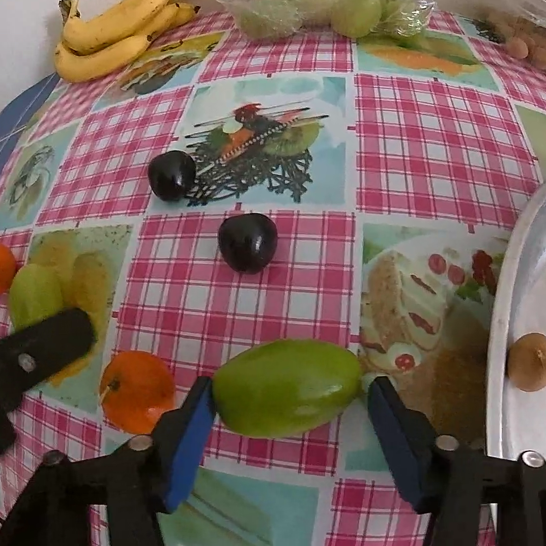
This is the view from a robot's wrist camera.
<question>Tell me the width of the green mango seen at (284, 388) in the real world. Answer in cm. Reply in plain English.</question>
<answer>Roughly 3.6 centimetres.</answer>
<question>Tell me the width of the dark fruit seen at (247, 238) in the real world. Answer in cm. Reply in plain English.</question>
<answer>Roughly 2.6 centimetres.</answer>
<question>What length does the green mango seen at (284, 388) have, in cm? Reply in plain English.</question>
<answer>I'd say 5.5 centimetres.</answer>
